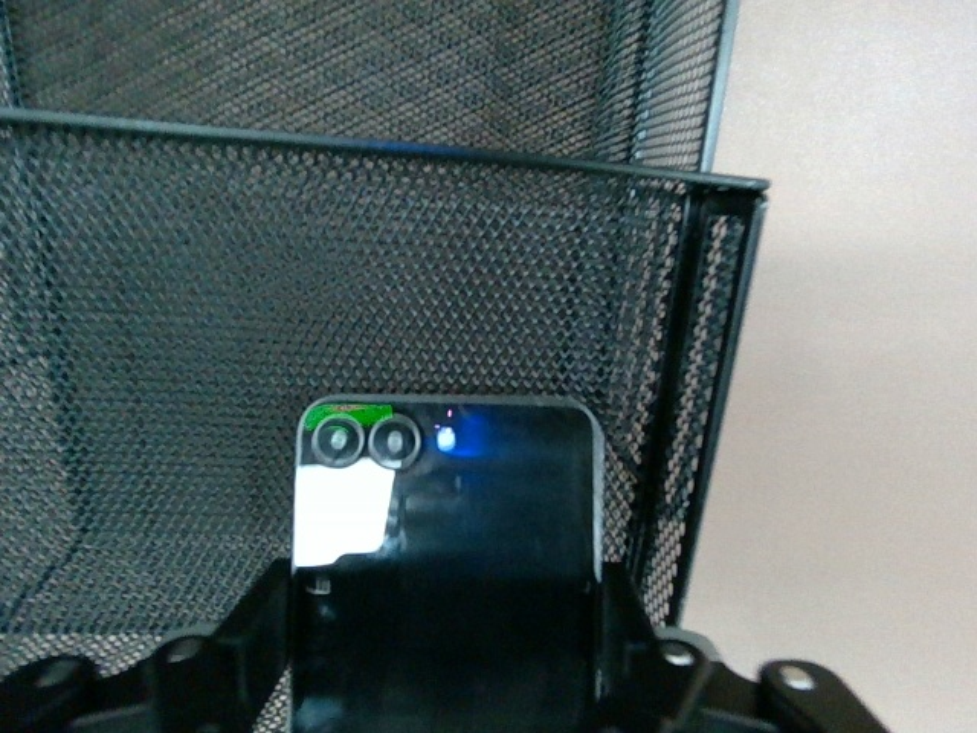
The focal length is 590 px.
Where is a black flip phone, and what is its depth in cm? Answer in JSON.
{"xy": [446, 541], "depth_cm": 14.5}
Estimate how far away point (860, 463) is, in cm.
31.4
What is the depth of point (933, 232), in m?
0.28
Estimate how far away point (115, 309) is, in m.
0.26
